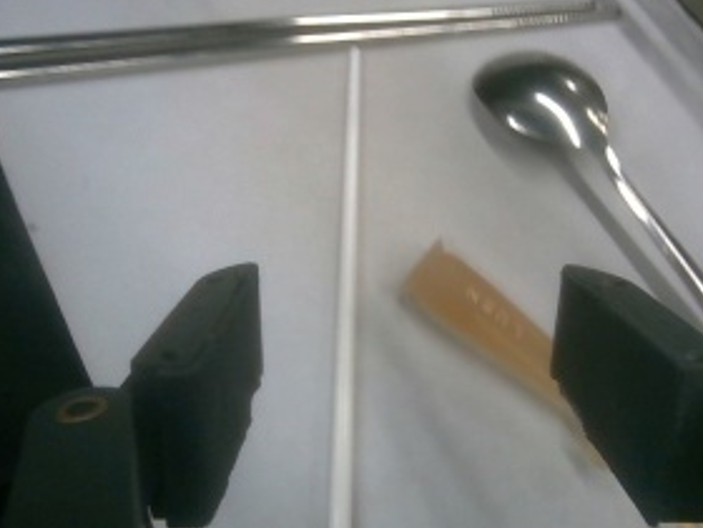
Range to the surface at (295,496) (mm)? 159 millimetres
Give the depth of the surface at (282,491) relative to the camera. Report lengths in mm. 159 millimetres
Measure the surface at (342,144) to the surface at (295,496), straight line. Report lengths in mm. 114 millimetres
